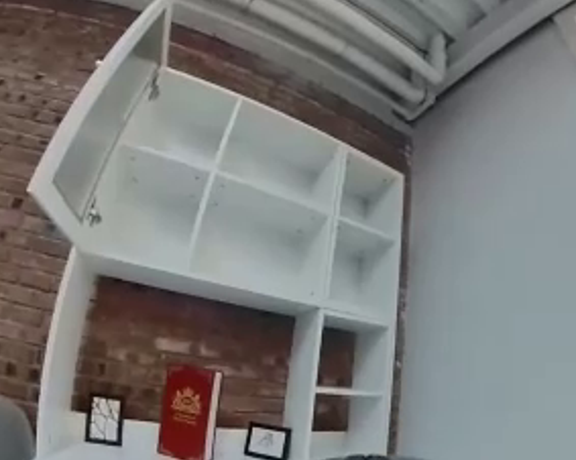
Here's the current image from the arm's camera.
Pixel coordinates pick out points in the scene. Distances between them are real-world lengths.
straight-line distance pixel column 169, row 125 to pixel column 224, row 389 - 38.4 inches
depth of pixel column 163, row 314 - 41.3 inches
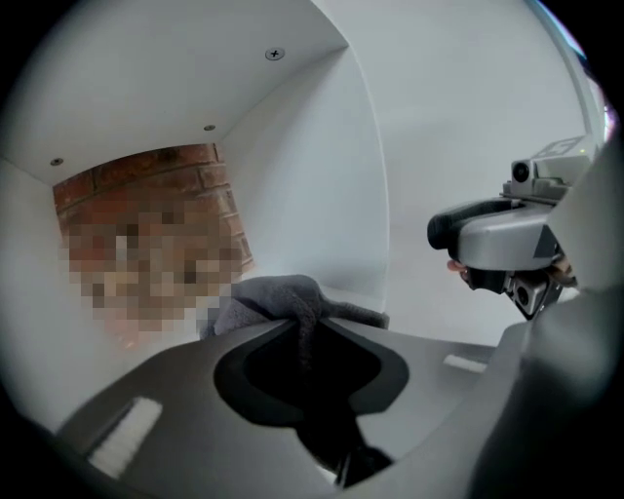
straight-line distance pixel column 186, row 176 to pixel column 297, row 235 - 10.3 inches
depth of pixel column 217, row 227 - 11.5 inches
